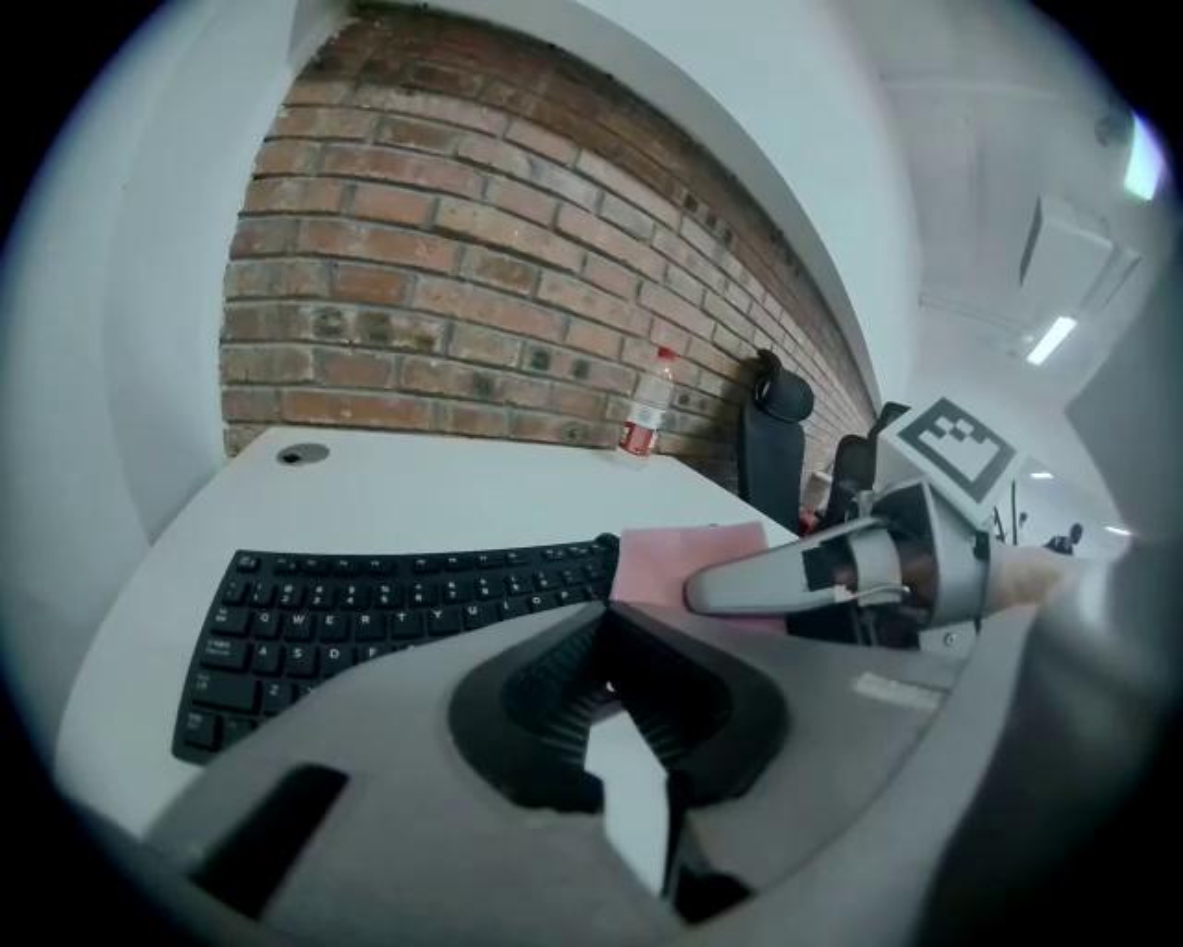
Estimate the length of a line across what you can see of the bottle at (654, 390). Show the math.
True size: about 20.0 cm
Edge pixels: (633, 457), (668, 348)
Size in the image = sqrt((668 - 633)^2 + (457 - 348)^2) = 114 px
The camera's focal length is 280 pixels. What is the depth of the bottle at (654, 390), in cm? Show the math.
Depth = focal length * true size / size in the image = 280 * 20.0 / 114 = 49.1 cm
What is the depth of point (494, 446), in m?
0.439
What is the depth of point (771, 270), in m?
0.621
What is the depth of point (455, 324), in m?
0.358
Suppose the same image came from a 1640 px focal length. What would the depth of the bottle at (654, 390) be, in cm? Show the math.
Depth = focal length * true size / size in the image = 1640 * 20.0 / 114 = 287.7 cm
